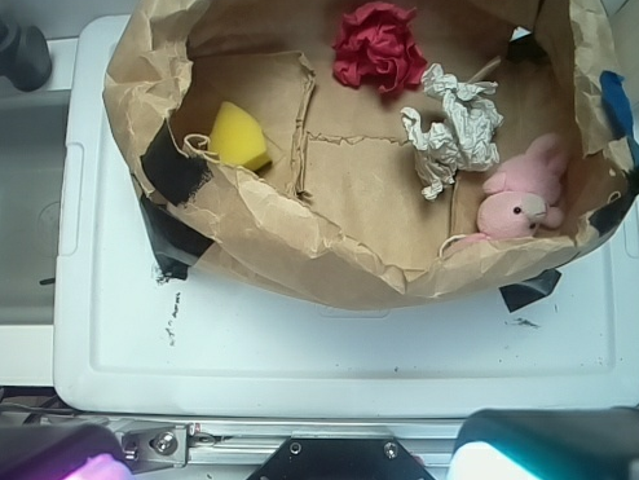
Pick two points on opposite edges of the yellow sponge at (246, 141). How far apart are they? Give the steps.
Physical size ≈ 3.7 cm
Edges: (213, 128), (268, 150)
Apparent size = sqrt((268 - 213)^2 + (150 - 128)^2) = 59 px
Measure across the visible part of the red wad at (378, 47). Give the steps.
Physical size ≈ 6.3 cm
Edges: (337, 36), (426, 61)
Apparent size = sqrt((426 - 337)^2 + (61 - 36)^2) = 92 px
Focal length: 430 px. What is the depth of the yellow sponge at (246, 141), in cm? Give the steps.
Depth = focal length * physical size / apparent size = 430 * 3.7 / 59 = 27.0 cm
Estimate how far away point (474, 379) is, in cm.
28.0
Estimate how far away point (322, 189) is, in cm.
28.9
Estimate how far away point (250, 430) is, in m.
0.284
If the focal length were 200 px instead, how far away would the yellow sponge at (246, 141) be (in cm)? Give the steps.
Depth = focal length * physical size / apparent size = 200 * 3.7 / 59 = 12.5 cm
